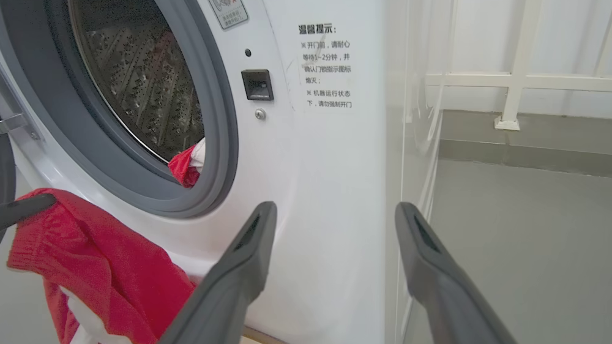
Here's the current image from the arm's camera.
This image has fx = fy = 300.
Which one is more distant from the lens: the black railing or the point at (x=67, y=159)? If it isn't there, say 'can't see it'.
can't see it
